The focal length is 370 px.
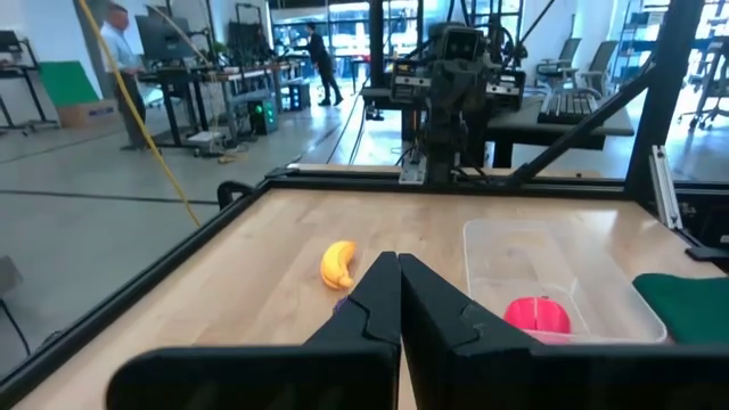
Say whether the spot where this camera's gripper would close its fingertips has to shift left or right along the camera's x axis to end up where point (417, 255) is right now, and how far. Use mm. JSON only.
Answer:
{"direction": "right", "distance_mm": 62}

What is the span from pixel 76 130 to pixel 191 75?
309.8cm

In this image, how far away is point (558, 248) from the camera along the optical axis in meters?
0.532

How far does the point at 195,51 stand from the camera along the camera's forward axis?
146.96 inches

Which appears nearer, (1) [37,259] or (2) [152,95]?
(1) [37,259]

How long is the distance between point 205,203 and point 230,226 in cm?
256.5

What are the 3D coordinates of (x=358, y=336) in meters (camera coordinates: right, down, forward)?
(-0.002, 0.021, 0.061)

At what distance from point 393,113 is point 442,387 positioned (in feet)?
3.988

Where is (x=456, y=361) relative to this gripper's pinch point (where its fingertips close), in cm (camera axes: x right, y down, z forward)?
(0.4, 0.5, -5.1)

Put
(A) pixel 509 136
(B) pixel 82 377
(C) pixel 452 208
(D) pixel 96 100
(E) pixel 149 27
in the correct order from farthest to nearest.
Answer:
(D) pixel 96 100 > (E) pixel 149 27 > (A) pixel 509 136 > (C) pixel 452 208 > (B) pixel 82 377

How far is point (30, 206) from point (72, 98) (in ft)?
11.186

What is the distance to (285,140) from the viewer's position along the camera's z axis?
463.7 cm

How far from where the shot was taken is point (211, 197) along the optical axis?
3071 millimetres

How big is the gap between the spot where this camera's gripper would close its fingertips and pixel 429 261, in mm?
418

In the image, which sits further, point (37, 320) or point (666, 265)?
point (37, 320)

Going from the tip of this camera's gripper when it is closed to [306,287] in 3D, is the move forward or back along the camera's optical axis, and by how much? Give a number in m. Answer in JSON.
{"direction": "forward", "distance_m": 0.359}

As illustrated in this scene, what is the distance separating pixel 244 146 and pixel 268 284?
14.253ft

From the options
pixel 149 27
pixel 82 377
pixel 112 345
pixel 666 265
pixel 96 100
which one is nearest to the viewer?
pixel 82 377

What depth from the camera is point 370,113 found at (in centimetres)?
127.5

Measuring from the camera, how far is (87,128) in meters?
5.732

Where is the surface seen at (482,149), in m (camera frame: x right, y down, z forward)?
(0.321, -0.164, 1.031)

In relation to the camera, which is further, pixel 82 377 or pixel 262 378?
pixel 82 377

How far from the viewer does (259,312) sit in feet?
1.397

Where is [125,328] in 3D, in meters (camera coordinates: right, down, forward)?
(-0.268, 0.133, 0.405)

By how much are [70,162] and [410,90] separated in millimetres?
5095

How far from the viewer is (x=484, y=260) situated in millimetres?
510

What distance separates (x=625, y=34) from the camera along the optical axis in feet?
13.577
